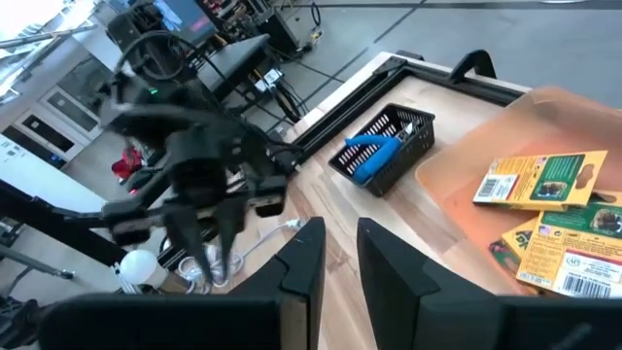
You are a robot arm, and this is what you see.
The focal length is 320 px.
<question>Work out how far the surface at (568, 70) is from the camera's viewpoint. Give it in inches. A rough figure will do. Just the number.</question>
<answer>60</answer>
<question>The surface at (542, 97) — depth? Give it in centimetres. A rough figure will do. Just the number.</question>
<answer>37</answer>
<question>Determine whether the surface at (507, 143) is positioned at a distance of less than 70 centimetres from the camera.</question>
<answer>yes</answer>
